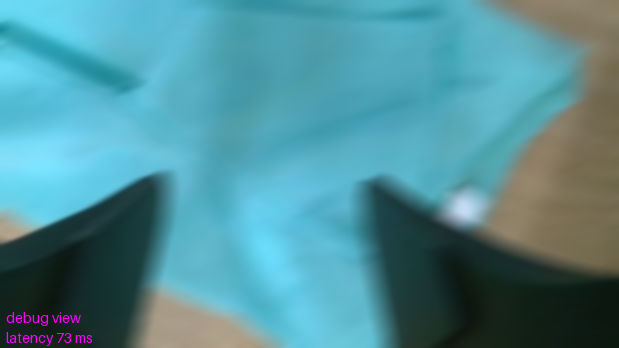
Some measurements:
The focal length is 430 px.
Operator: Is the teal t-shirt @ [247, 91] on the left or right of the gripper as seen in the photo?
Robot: left
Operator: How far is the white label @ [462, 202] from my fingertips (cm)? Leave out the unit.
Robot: 14.4
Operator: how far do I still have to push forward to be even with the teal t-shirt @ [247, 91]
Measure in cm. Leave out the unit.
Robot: 9.5
